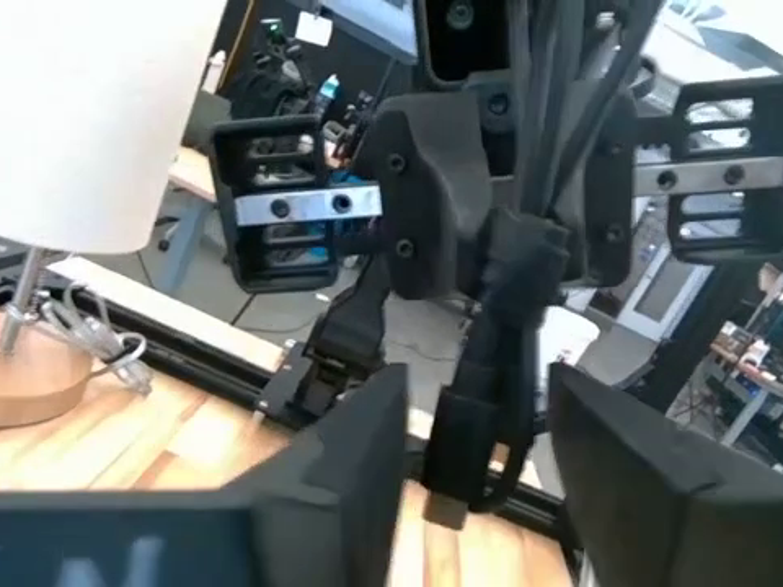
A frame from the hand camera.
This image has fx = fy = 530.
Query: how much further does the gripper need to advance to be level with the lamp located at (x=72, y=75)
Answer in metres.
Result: 0.294 metres ahead.
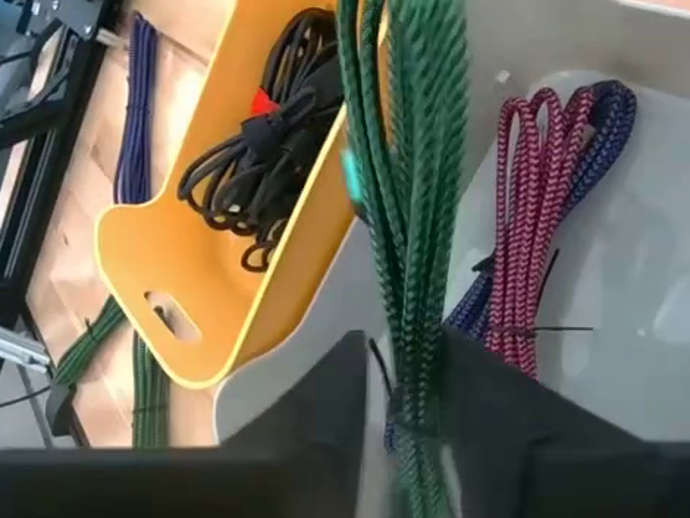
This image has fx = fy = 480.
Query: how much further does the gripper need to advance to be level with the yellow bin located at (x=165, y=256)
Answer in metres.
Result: 0.158 metres ahead.
